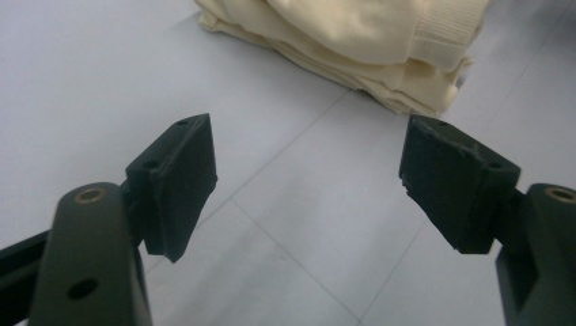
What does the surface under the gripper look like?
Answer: It is a flat, pale grey-white surface with thin straight lines running across it.
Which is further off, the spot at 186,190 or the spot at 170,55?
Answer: My answer is the spot at 170,55.
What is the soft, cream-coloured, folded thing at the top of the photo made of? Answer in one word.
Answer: Fabric
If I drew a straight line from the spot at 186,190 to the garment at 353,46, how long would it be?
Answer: Straight line: 141 millimetres.
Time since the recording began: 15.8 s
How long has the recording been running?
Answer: The recording has been running for 15.8 seconds.
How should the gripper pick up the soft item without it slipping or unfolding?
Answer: Pinch several layers of it together firmly, then lift slowly.
